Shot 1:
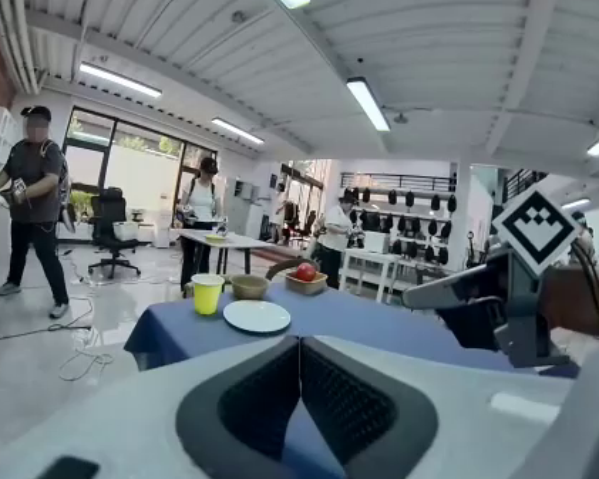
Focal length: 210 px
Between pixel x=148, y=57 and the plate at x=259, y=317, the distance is 3.37 m.
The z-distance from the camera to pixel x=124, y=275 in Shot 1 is 2.32 m.
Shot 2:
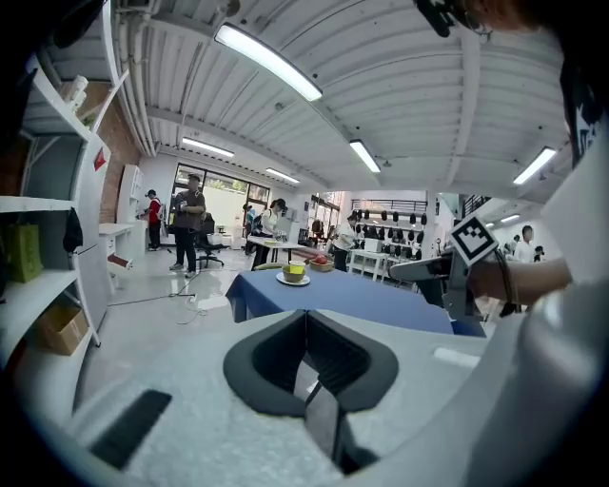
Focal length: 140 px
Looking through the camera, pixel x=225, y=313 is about 1.40 m away.
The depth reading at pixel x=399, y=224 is 3.26 m.
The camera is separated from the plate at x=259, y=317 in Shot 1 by 0.47 m.
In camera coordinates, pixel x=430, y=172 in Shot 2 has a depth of 2.66 m.
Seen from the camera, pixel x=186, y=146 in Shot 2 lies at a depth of 2.85 m.
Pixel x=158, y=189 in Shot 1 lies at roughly 4.22 m from the camera.
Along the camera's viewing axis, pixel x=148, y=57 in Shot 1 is 1.86 m out.
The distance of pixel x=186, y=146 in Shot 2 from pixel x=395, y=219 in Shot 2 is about 5.89 m.
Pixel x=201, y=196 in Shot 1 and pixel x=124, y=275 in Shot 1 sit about 1.56 m from each other.
